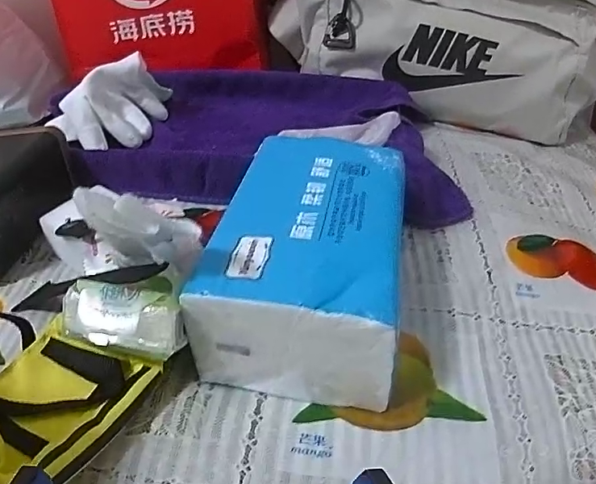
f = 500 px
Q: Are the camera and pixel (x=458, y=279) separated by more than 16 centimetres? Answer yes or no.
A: Yes
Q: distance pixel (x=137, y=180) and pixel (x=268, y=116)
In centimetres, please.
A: 17.1 centimetres
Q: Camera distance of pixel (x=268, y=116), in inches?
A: 18.9 inches
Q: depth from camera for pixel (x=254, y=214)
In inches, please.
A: 9.2 inches
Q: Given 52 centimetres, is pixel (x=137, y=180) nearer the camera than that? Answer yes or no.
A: Yes
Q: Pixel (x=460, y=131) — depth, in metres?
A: 0.477 metres
